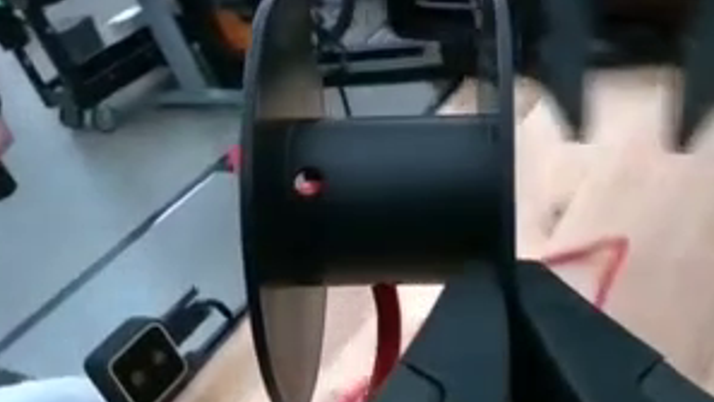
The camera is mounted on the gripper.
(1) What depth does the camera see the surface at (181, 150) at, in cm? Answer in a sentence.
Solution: The surface at (181, 150) has a depth from the camera of 320.4 cm.
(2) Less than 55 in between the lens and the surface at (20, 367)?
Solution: Nope
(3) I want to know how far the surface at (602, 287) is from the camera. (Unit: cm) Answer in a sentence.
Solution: In camera coordinates, the surface at (602, 287) has a depth of 44.5 cm.
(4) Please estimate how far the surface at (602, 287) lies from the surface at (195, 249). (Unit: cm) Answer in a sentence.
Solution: The direct distance between the surface at (602, 287) and the surface at (195, 249) works out to 209.6 cm.
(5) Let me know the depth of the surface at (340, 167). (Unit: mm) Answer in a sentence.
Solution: From the lens, the surface at (340, 167) is about 122 mm away.
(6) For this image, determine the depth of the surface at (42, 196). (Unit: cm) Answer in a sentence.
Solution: The camera sees the surface at (42, 196) at a depth of 332.9 cm.
